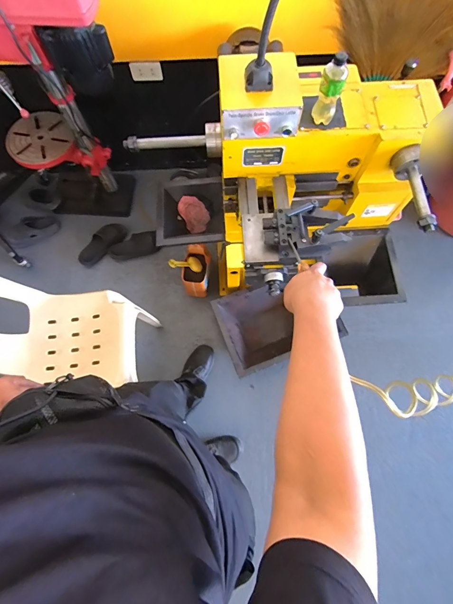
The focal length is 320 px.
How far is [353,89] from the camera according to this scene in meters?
0.885

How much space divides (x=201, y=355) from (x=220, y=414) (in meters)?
0.260

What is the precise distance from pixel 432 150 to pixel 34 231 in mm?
1888

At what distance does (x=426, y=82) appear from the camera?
0.891m

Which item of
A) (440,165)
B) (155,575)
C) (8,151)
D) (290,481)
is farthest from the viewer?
(440,165)

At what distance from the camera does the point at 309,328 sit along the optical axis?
397mm

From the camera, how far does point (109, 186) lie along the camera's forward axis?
4.676ft

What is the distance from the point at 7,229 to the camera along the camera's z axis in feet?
5.020

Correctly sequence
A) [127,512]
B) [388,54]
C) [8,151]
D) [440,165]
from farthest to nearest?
[440,165] > [8,151] > [388,54] > [127,512]

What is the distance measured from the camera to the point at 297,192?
101.0 cm

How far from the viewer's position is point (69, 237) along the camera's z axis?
157.1cm

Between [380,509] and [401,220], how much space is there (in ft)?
4.321

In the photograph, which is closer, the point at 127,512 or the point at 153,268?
the point at 127,512

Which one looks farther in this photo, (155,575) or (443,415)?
(443,415)

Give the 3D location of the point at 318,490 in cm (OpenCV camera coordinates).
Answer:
(8.2, 16.8, 28.1)

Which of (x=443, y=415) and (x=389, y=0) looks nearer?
(x=389, y=0)

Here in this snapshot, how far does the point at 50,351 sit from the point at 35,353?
0.044 metres

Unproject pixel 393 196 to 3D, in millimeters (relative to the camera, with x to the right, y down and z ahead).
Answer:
(546, -344, 1033)

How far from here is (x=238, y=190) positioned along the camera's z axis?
3.155ft

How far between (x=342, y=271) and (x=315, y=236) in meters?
0.558

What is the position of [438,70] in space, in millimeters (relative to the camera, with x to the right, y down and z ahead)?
(743, -811, 1109)

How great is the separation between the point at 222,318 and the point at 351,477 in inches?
41.45

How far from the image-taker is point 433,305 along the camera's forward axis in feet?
4.873
